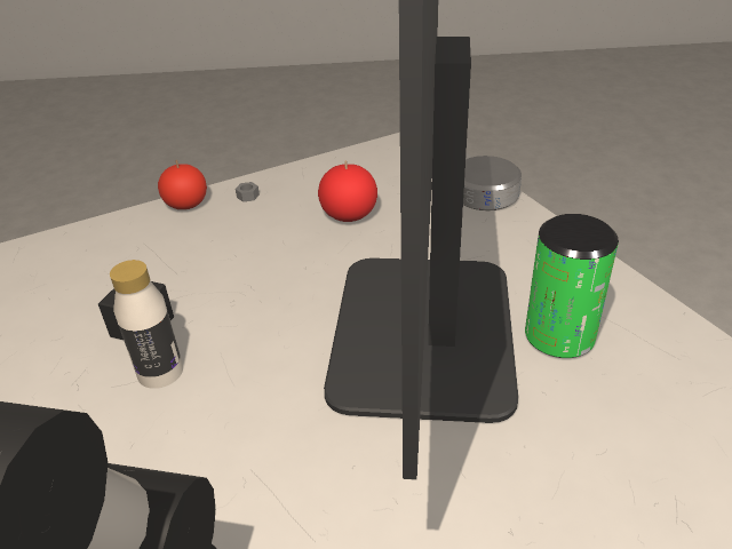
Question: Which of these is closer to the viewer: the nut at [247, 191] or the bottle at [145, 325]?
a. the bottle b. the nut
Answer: a

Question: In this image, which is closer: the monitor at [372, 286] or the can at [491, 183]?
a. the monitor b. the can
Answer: a

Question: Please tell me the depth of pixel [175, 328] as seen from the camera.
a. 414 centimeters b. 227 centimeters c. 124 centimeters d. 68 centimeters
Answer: d

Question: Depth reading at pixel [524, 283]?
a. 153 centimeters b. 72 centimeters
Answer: b

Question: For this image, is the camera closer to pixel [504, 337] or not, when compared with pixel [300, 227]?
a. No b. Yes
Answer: b

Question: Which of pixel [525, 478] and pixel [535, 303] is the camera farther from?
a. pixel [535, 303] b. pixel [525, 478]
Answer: a

